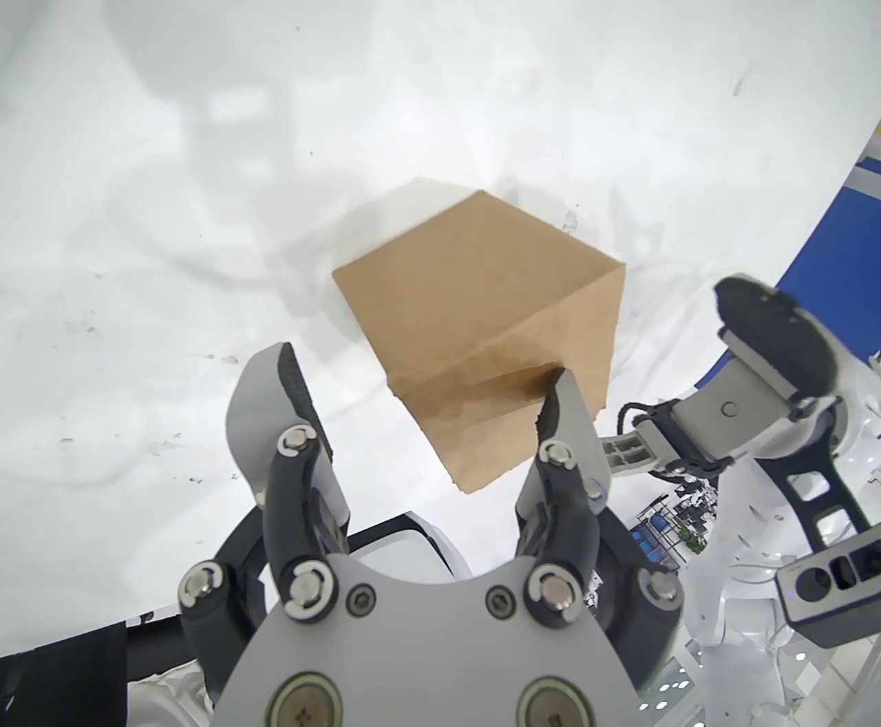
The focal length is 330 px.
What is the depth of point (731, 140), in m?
0.193
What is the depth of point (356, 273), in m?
0.138
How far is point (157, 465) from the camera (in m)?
0.172
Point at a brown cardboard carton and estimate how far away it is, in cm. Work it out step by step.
Position in the image: (469, 309)
Edges: (391, 388), (620, 262)
Apparent size = sqrt((620 - 391)**2 + (388 - 262)**2) = 261 px
Real size ~ 8.3 cm
Depth = focal length * real size / apparent size = 330 * 8.3 / 261 = 10.5 cm
